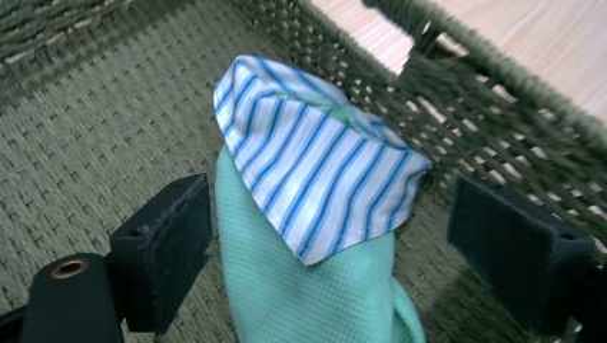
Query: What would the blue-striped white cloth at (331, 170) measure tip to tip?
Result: I'd guess 139 millimetres.
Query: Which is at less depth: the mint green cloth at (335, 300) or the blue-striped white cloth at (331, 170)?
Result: The mint green cloth is the nearer one.
